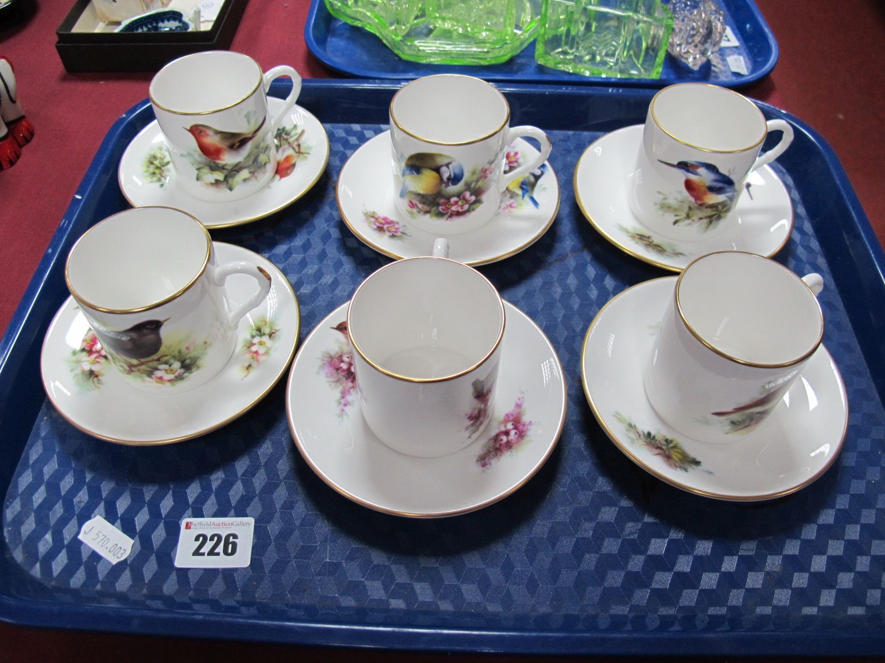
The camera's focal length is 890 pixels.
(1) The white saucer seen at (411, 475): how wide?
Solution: approximately 0.112 meters
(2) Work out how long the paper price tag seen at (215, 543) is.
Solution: approximately 0.032 meters
